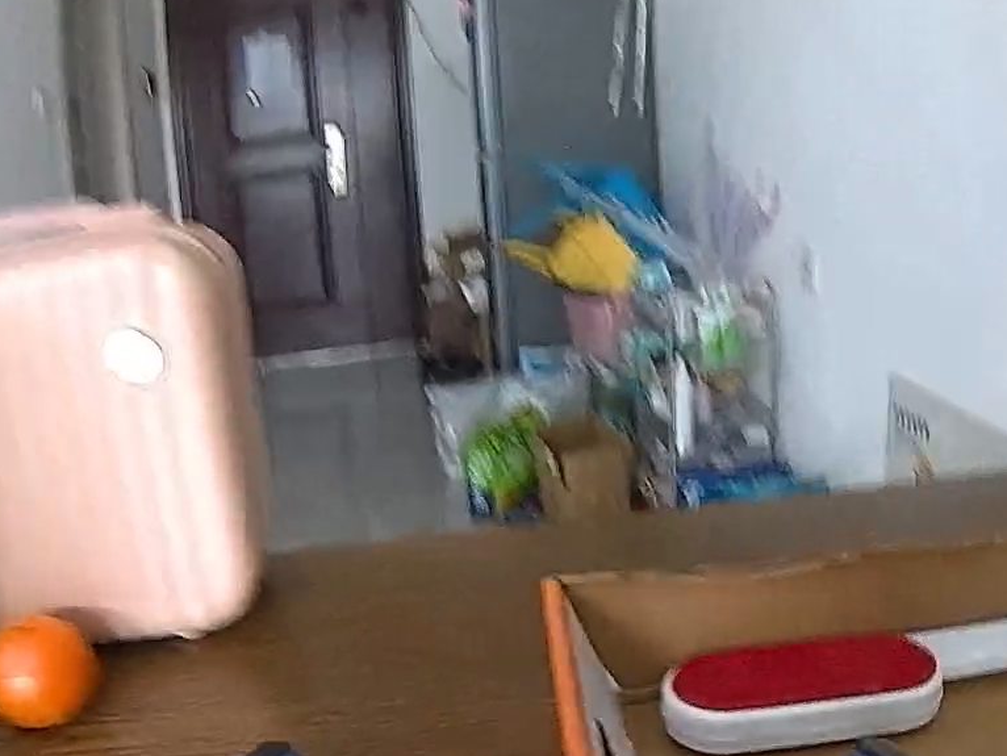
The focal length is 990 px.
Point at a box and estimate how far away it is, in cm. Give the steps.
Position in the image: (585, 462)
Edge pixels: (539, 473), (631, 463)
Size in pixels = sqrt((631 - 539)^2 + (473 - 463)^2) = 93 px
Physical size: about 23.5 cm
Depth = focal length * physical size / size in pixels = 990 * 23.5 / 93 = 250.2 cm
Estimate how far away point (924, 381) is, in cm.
154.2
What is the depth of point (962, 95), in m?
1.296
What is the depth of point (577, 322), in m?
2.903
